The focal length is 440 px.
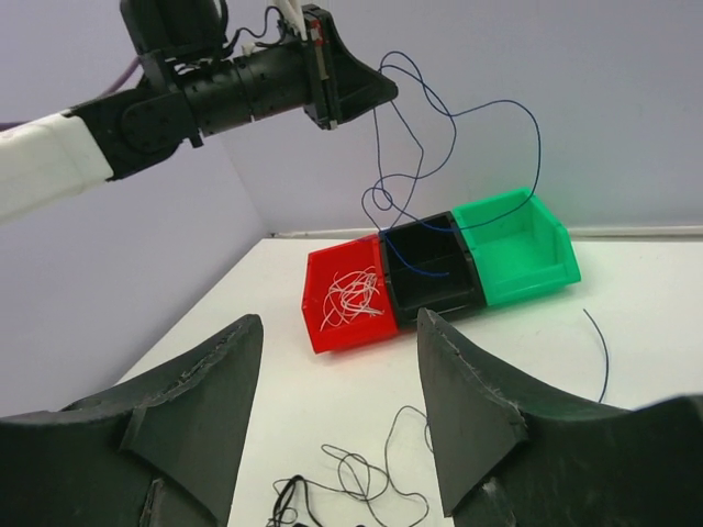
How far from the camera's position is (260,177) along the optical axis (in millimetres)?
971

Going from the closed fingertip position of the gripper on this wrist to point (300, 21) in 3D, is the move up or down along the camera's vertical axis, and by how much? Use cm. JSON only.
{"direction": "up", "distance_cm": 21.8}

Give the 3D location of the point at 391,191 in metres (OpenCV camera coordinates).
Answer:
(0.071, -0.141, 0.819)

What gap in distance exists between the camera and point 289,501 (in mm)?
453

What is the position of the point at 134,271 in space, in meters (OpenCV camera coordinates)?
(-0.398, 0.009, 0.784)

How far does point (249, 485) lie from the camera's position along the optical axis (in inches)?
19.15

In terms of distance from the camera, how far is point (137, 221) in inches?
30.80

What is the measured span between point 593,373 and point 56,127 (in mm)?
538

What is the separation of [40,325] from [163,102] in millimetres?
522

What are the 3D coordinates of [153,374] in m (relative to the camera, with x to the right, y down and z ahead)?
(-0.043, 0.023, 0.092)

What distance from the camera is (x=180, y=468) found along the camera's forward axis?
80 mm

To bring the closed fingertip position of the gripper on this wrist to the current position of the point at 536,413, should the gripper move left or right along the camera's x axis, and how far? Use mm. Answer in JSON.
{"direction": "right", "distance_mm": 32}

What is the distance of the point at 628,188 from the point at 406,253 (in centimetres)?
33.0

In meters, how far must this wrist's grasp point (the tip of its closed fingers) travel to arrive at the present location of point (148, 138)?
0.273

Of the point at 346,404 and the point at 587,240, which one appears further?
the point at 587,240

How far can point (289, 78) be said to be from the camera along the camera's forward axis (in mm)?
377

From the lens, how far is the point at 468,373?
9.0 centimetres

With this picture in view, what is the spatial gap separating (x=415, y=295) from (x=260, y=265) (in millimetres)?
406

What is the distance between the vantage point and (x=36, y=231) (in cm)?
65.6

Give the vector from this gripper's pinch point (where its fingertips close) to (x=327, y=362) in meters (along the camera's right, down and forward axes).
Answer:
(-0.031, 0.116, 0.462)

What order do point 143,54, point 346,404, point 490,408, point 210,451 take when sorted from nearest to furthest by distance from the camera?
point 490,408, point 210,451, point 143,54, point 346,404

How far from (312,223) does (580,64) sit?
0.609 metres

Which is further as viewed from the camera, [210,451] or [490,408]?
[210,451]

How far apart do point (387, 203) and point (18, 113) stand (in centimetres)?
60.5

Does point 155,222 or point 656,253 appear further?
point 155,222

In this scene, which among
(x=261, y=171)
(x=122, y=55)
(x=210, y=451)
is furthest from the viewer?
(x=261, y=171)

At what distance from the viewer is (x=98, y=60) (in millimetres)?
713
